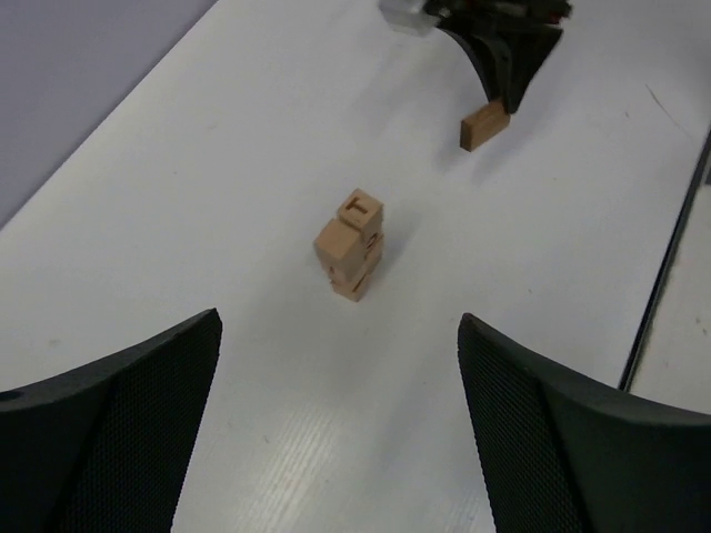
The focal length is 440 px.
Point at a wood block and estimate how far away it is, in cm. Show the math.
Position in the image: (480, 127)
Opposite edges: (460, 139), (505, 111)
Span in the image = sqrt((505 - 460)^2 + (139 - 111)^2) = 53 px
Physical span ≈ 5.2 cm
Distance = focal length * physical span / span in the image = 440 * 5.2 / 53 = 43.2 cm
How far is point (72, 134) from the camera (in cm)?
56.1
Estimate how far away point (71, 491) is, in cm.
7.4
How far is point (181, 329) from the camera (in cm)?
12.4
